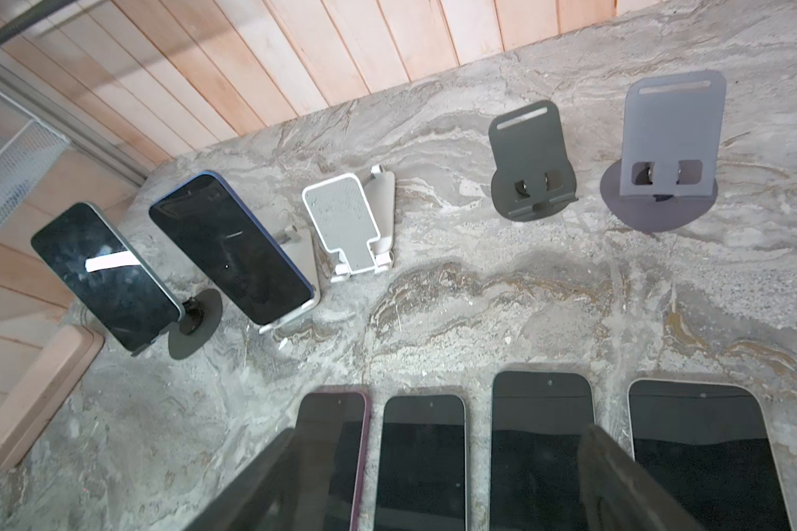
Q1. Identify whether the dark phone near [106, 274] is left or right of the gripper in the image.
A1. left

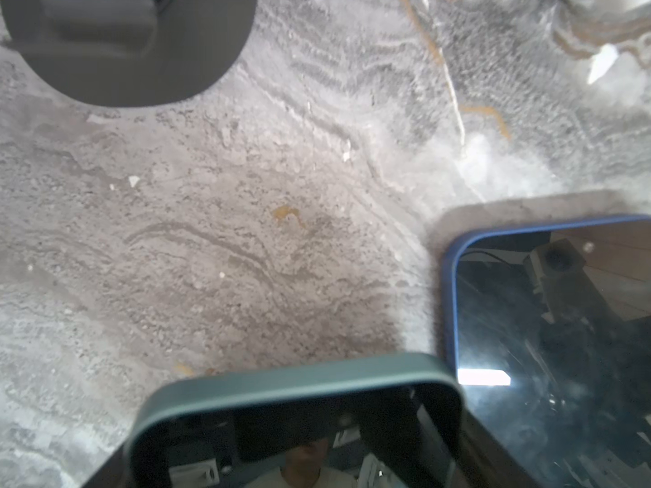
Q2. Identify whether the blue-cased phone near [561, 344] is left or right of the gripper in the image.
A2. right

